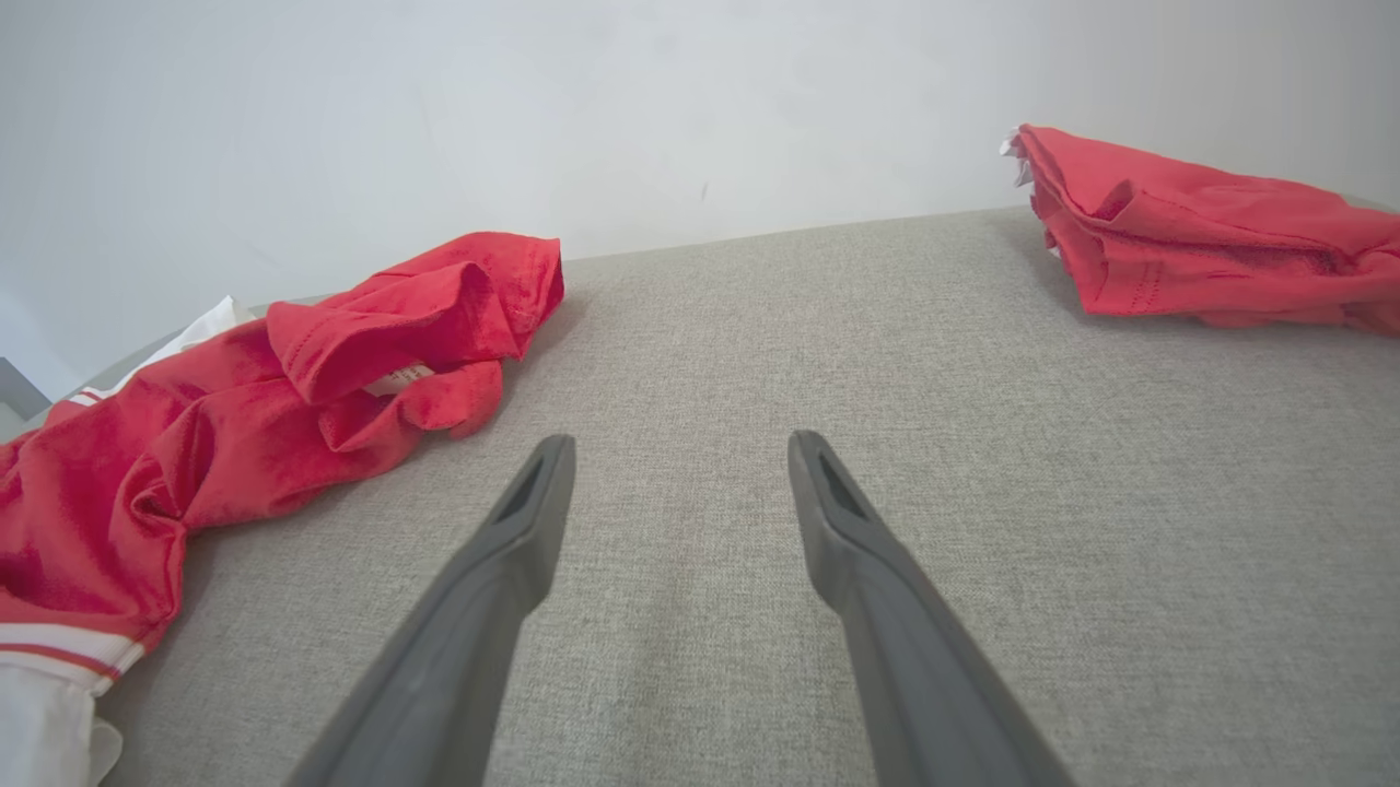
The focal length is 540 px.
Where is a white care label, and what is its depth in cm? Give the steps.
Pixel: (391, 384)
Edge pixels: (373, 394), (426, 367)
Size in the image = √((426 - 373)² + (394 - 367)²) = 59 px
Physical size ≈ 2.4 cm
Distance from the camera = focal length × physical size / size in the image = 540 × 2.4 / 59 = 22.0 cm
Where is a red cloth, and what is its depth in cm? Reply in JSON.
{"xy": [1188, 238], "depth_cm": 19.6}
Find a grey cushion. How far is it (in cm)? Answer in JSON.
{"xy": [1124, 471], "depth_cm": 17.0}
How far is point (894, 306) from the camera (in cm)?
26.6
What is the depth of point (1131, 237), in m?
0.205
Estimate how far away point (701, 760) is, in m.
0.134
